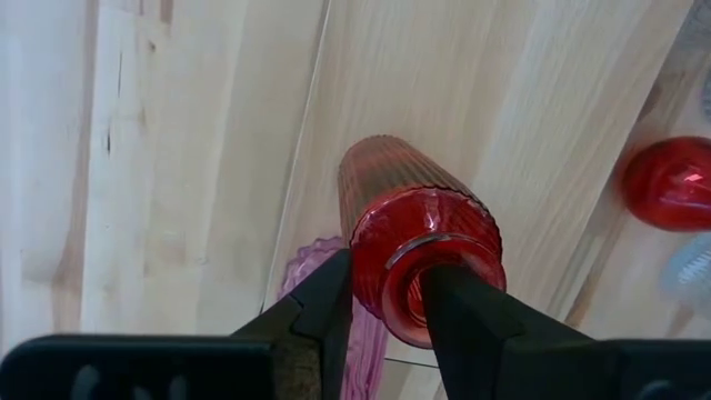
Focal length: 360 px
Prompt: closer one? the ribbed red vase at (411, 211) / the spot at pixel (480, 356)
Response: the spot at pixel (480, 356)

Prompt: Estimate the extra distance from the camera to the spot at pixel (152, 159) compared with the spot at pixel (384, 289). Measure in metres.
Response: about 0.154 m

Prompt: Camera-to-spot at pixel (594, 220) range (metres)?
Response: about 0.287 m

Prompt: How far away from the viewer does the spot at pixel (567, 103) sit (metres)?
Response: about 0.212 m

